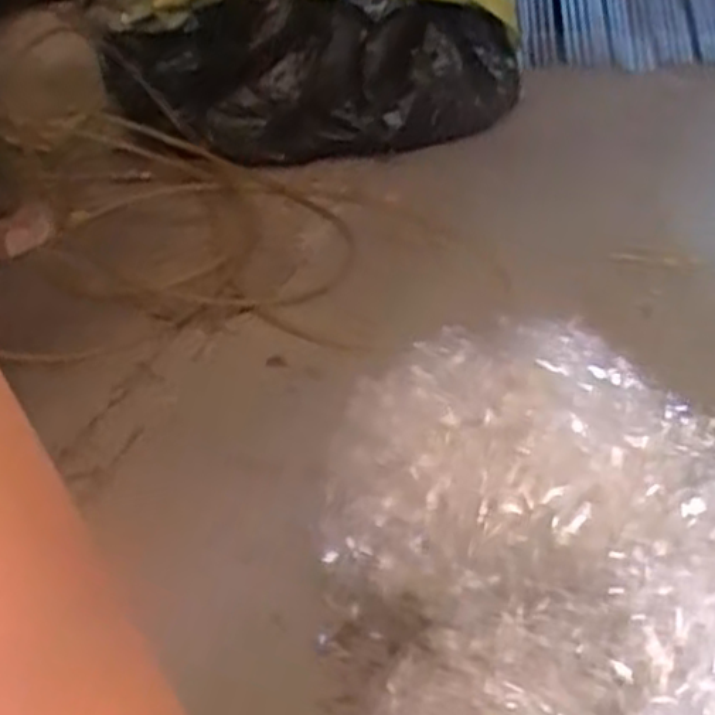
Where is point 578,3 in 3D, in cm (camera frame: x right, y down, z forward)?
(46.4, -74.6, 219.2)

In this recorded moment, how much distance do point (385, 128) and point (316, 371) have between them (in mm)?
588

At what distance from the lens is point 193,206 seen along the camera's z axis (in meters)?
1.67

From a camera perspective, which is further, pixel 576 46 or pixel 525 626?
pixel 576 46

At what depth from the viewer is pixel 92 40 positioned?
5.986ft

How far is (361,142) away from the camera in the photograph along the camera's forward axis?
1702 mm

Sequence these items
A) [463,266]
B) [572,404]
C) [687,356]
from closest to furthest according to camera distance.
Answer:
[572,404] → [687,356] → [463,266]

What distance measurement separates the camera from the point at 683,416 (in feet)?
2.81

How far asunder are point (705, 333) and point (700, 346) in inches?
0.83

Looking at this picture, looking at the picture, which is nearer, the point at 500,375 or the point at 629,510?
the point at 629,510

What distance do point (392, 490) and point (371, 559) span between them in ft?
0.20

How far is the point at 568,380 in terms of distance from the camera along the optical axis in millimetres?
844

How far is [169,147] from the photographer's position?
1.70 meters

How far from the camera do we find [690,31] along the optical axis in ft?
7.28

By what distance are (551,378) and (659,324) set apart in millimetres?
518

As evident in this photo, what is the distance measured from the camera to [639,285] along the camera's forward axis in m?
1.38

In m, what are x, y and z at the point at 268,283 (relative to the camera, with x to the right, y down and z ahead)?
(-0.128, -0.105, 1.448)

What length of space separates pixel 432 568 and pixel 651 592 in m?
0.19

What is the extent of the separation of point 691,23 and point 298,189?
3.338 ft

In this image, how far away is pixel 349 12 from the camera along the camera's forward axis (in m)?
1.70

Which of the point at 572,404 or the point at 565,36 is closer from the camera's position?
the point at 572,404

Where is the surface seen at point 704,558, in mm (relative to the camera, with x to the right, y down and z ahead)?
(227, 132, 676)

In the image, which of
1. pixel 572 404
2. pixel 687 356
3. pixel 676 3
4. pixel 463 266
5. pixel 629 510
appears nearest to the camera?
pixel 629 510
